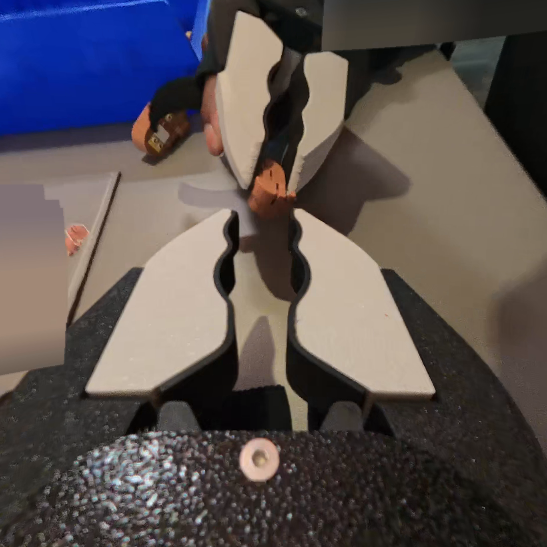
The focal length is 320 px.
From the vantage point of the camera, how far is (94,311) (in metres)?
0.08

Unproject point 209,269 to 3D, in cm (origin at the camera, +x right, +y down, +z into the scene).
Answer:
(-1.9, -0.2, 9.3)

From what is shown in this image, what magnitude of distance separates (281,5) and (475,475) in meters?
0.20

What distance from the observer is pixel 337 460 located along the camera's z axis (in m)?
0.05

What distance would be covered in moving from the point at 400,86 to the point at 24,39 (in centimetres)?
33.3

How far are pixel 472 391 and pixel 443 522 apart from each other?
2.7cm

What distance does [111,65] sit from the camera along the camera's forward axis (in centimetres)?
25.3

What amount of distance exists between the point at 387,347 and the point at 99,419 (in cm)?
5.9

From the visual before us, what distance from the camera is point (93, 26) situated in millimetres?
224

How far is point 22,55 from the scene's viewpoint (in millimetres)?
239

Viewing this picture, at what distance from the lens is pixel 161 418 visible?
0.196 feet

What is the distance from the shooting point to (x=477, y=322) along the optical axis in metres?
0.19

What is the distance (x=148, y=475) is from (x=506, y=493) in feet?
0.18

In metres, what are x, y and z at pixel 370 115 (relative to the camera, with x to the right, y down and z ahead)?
(0.090, -0.150, 0.290)

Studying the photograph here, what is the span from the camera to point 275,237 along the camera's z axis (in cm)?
22.5

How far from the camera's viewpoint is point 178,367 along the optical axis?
6.8 cm

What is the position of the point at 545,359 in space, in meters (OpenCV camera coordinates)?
(0.138, 0.042, 0.175)
